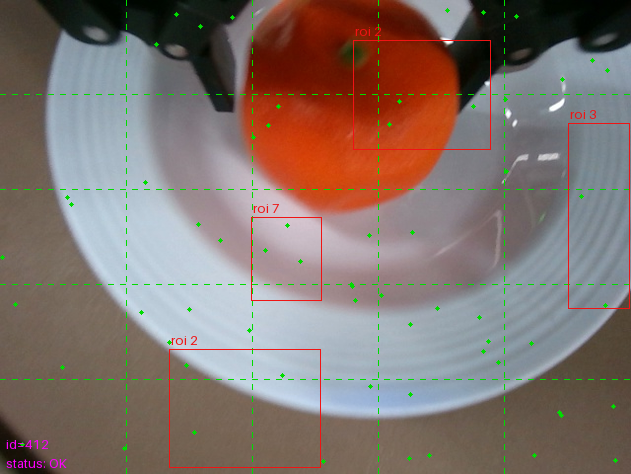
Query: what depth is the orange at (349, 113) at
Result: 10.7 cm.
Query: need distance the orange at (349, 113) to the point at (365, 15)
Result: 3.0 cm.
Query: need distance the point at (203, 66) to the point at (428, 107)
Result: 7.0 cm.
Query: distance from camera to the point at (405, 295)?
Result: 14.2 cm.
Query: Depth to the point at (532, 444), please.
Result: 13.3 cm.
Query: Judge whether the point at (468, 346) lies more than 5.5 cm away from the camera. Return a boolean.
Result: True
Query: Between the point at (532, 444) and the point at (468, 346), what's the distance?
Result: 4.4 cm.
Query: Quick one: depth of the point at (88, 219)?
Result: 12.0 cm.
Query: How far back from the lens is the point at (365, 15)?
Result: 11.0 cm.
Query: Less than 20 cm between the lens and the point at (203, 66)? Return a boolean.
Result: True
